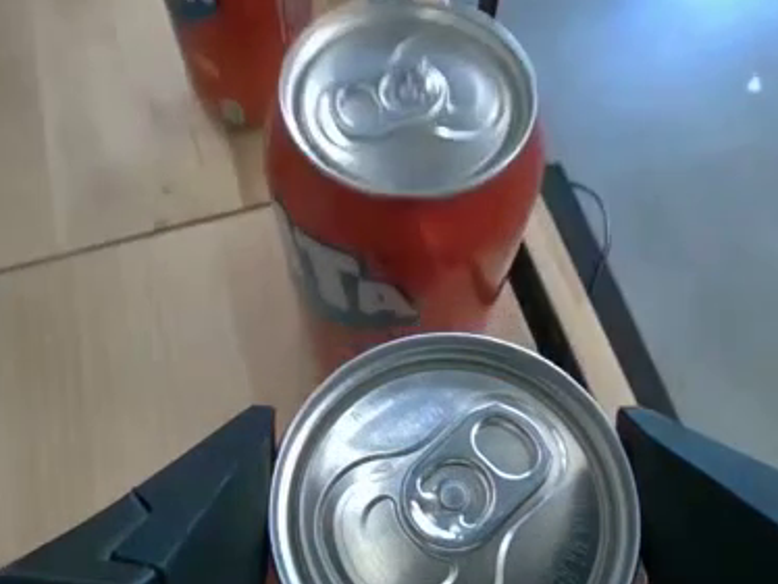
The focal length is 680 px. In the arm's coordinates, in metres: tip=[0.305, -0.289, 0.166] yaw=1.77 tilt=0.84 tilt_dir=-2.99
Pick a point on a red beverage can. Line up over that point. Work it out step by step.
Red beverage can: pixel (448, 506)
Going straight down, the gripper lands at: (464, 434)
Gap right in the picture: about -0.004 m
Gap up in the picture: about -0.014 m
Picture right, in the arm's axes = (cos(yaw), sin(yaw)) = (cos(1.77), sin(1.77)) = (-0.198, 0.980)
Picture up, in the arm's axes = (-sin(yaw), cos(yaw)) = (-0.980, -0.198)
Move = gap right * picture right + gap up * picture up = -0.004 * (-0.198, 0.980) + (-0.014) * (-0.980, -0.198) = (0.015, -0.001) m
New position = tip + move = (0.305, -0.289) + (0.015, -0.001) = (0.320, -0.290) m
Length of the move = sqrt(0.015^2 + (-0.001)^2) = 0.015 m
Lined up already (within 0.02 m)? 0.015 < 0.02, so yes
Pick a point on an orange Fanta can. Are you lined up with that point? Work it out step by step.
Orange Fanta can: pixel (406, 152)
Going straight down, the gripper lands at: (464, 434)
Gap right in the picture: about -0.010 m
Gap up in the picture: about 0.059 m
Picture right, in the arm's axes = (cos(yaw), sin(yaw)) = (cos(1.77), sin(1.77)) = (-0.198, 0.980)
Picture up, in the arm's axes = (-sin(yaw), cos(yaw)) = (-0.980, -0.198)
Move = gap right * picture right + gap up * picture up = -0.010 * (-0.198, 0.980) + 0.059 * (-0.980, -0.198) = (-0.056, -0.021) m
New position = tip + move = (0.305, -0.289) + (-0.056, -0.021) = (0.249, -0.310) m
Length of the move = sqrt((-0.056)^2 + (-0.021)^2) = 0.060 m
Lined up (within 0.02 m)? 0.060 >= 0.02, so no
